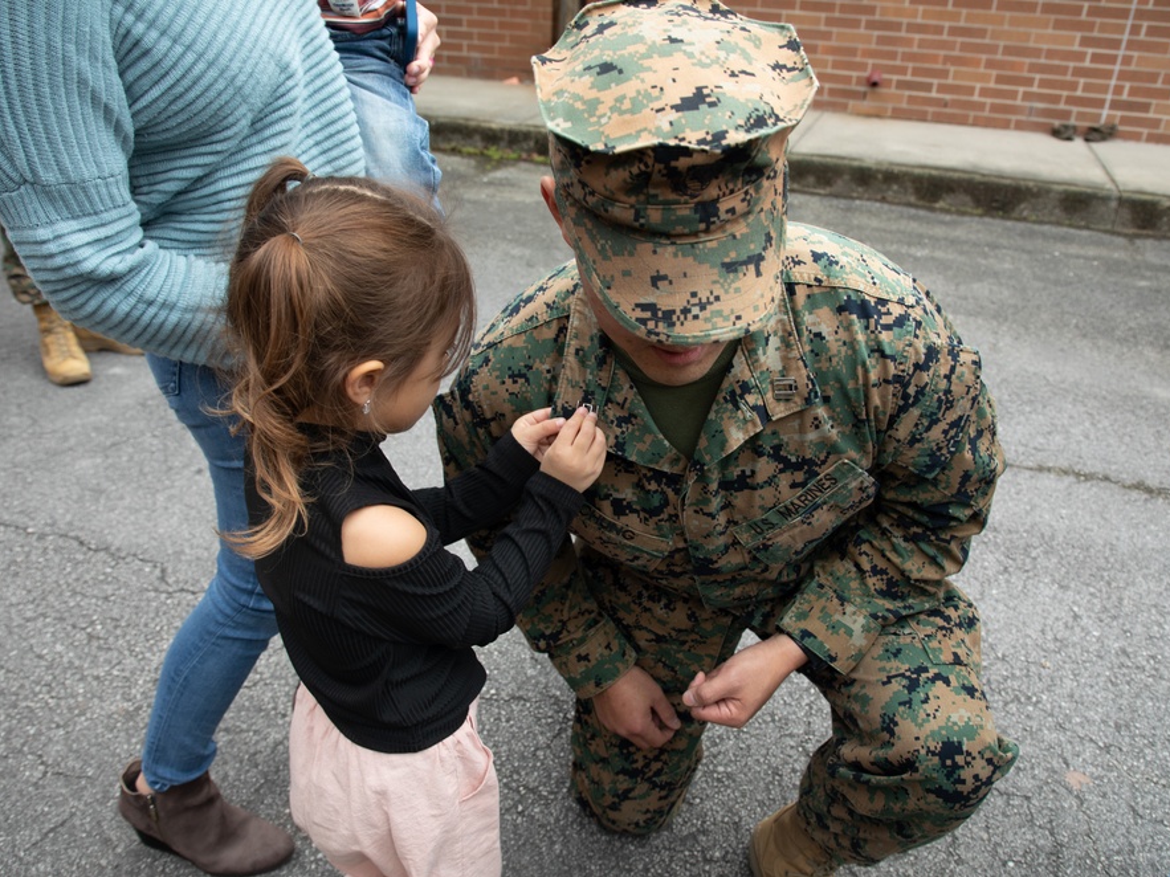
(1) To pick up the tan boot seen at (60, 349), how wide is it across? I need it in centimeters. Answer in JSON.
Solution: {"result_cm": 9}
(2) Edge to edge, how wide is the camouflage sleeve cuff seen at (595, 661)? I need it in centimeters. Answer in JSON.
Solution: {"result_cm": 10}
